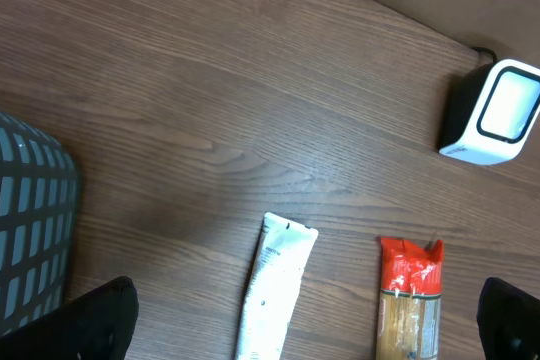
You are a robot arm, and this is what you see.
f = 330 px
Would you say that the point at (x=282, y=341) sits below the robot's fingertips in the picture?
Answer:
yes
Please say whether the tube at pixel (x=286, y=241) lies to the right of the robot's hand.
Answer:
no
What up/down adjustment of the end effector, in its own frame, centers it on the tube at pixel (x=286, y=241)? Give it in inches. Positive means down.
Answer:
6.5
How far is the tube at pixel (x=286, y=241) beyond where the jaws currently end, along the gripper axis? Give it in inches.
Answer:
9.8
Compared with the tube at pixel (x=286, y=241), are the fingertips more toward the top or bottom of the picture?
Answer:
bottom
